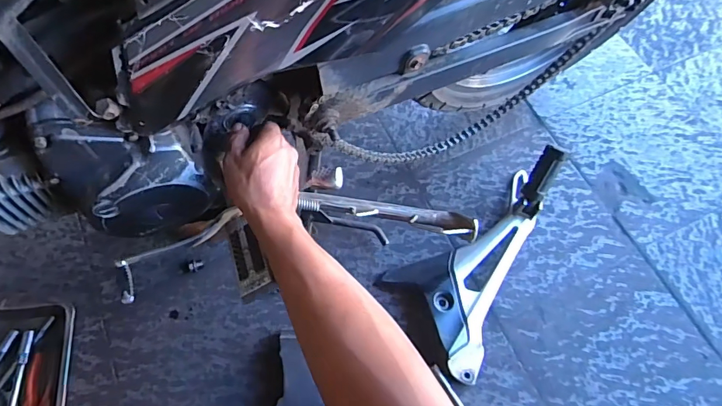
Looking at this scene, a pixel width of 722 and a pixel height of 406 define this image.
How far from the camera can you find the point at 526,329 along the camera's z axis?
72.6cm

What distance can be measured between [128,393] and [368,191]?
1.674 feet

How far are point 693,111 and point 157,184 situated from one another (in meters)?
1.004

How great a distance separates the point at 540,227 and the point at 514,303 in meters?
0.149

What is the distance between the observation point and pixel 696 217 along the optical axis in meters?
0.802

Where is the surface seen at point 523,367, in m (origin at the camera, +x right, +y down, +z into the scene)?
(0.253, 0.258, 0.704)

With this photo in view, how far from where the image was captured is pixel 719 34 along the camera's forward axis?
38.80 inches

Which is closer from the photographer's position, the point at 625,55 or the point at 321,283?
the point at 321,283

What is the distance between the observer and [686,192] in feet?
2.703

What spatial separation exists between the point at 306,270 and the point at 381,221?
1.404ft

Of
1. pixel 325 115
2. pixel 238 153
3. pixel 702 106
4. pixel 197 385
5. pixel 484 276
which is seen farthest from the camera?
pixel 702 106

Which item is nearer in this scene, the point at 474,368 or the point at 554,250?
the point at 474,368

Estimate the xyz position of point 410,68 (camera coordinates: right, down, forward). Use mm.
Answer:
(55, -151, 489)

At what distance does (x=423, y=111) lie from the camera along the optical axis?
2.874ft

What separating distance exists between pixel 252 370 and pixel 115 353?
0.222 m

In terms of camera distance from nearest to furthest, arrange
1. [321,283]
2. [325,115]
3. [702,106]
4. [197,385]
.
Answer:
[321,283], [325,115], [197,385], [702,106]

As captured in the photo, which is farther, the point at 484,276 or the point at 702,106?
the point at 702,106

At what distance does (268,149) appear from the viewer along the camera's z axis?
43.3cm

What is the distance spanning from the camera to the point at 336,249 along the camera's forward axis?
76.5 cm

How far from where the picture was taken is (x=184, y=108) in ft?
1.230

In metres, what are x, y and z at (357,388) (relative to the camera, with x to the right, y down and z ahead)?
(-0.003, 0.135, 0.321)

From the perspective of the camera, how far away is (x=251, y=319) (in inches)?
27.86

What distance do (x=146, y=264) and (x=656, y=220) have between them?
903 mm
